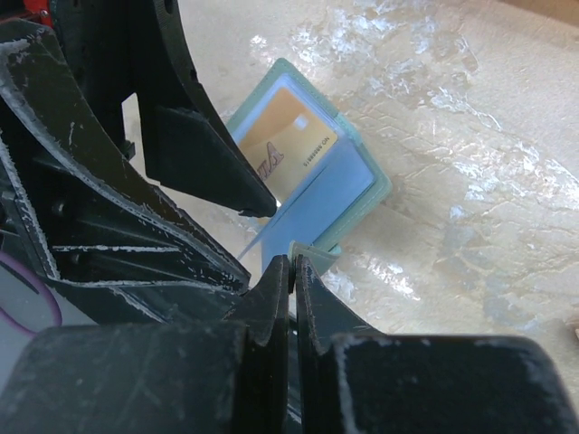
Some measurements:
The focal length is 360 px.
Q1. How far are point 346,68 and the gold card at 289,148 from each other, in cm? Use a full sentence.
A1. The segment joining point 346,68 and the gold card at 289,148 has a length of 6.5 cm.

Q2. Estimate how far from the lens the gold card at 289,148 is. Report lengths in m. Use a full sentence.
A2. From the lens, the gold card at 289,148 is about 0.242 m away.

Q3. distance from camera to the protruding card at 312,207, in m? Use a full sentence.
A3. The camera is separated from the protruding card at 312,207 by 0.215 m.

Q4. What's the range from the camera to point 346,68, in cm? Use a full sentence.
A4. From where the picture was taken, point 346,68 is about 23.6 cm away.

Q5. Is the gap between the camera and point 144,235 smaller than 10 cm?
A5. no

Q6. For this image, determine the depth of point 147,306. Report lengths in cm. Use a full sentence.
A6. In this image, the depth of point 147,306 is roughly 31.8 cm.

